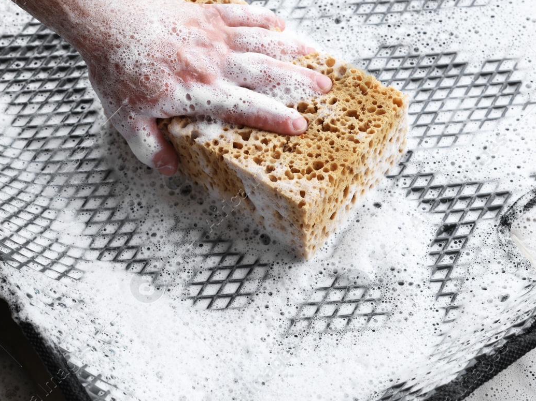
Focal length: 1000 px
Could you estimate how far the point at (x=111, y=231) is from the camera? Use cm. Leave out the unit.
74.7
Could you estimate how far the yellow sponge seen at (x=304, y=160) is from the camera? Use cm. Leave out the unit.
69.2
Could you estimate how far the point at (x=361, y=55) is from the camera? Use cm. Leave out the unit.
81.4
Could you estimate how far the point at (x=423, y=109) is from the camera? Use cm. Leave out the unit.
78.5
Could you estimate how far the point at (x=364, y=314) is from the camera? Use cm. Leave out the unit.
71.1
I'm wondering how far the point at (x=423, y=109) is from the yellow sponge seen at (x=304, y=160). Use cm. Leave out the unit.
14.3
